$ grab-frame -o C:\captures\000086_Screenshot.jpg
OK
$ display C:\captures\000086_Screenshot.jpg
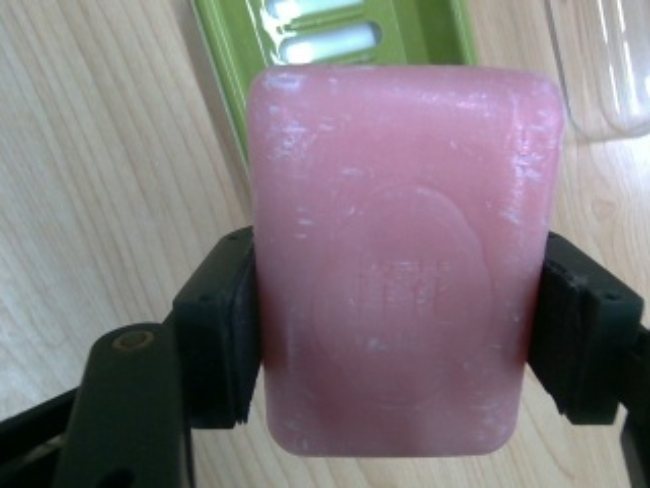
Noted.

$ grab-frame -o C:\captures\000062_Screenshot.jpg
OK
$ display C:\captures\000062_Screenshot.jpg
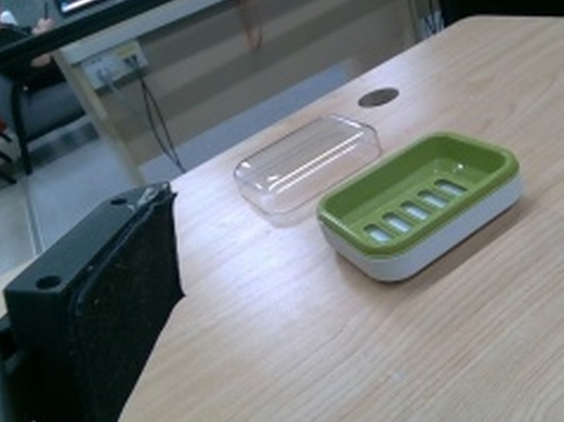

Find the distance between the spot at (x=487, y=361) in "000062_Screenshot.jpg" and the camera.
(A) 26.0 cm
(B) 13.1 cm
A
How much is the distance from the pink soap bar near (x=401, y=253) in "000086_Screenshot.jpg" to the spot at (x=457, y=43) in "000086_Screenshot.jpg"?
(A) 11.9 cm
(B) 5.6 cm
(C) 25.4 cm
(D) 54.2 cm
A
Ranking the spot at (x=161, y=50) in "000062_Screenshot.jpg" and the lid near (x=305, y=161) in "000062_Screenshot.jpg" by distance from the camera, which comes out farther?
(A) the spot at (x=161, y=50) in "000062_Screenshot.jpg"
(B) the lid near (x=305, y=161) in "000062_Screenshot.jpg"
A
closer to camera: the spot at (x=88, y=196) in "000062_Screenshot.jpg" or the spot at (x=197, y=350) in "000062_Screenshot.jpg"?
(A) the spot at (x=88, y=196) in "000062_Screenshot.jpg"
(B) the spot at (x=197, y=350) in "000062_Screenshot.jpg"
B
